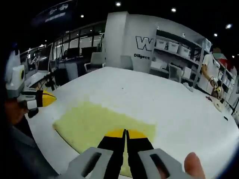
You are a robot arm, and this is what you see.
What's the camera's distance to the worktop located at 156,97? (Unit: millimeters)
Answer:
Looks like 492 millimetres.
Depth to the spot at pixel 80,102, please. (Unit: millimeters)
Answer:
The depth is 365 millimetres.
Distance of the spot at pixel 60,117 from the lens? (Unit: millimeters)
Answer:
It's 250 millimetres away.
If I drew a straight line from the spot at pixel 122,47 to the spot at pixel 80,102, how long would it be? (Unit: millimeters)
Answer:
Best guess: 2361 millimetres.
How far away from the viewer does the spot at pixel 122,47 sit? (Unit: millimeters)
Answer:
Somewhere near 2180 millimetres.
Measure how far the worktop located at 156,97 and the spot at pixel 60,117 are from each other. (Unit: millimeters)
Answer:
Around 559 millimetres, point to point.
Quick one: depth of the spot at pixel 103,31? (Unit: millimeters)
Answer:
Looks like 2550 millimetres.
What depth does the camera see the spot at pixel 128,133 at? (Unit: millimeters)
Answer:
Its depth is about 95 millimetres.
